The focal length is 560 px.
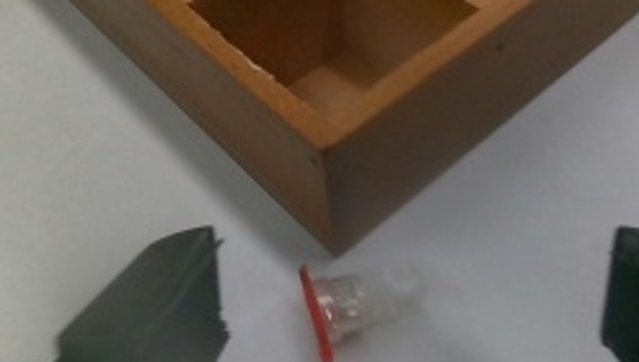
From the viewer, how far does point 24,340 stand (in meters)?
0.16

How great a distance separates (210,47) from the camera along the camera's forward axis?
142 millimetres

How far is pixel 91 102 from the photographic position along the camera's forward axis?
209mm

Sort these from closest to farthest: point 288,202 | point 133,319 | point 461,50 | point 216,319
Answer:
point 133,319 < point 216,319 < point 461,50 < point 288,202

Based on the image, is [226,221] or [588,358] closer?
[588,358]

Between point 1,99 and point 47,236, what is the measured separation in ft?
0.22

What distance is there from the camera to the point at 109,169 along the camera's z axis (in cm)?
18.9

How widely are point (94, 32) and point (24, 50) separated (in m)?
0.03

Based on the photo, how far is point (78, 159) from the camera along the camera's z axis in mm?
194

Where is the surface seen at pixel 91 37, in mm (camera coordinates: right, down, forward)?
(-88, -55, 230)

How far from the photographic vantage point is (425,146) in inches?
6.03

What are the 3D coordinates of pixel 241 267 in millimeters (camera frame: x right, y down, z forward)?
(-22, 25, 163)

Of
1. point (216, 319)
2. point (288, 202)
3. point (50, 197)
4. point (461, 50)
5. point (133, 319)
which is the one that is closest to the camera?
point (133, 319)

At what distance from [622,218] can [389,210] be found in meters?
0.07

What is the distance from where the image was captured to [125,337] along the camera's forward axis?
65 mm

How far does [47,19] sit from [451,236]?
184 mm

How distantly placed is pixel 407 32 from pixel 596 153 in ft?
0.23

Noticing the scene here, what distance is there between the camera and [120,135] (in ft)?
0.65

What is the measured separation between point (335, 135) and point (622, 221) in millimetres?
96

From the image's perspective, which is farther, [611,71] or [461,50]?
[611,71]

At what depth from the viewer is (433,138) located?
15.4cm

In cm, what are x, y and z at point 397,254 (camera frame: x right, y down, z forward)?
(2.3, 2.1, 16.0)
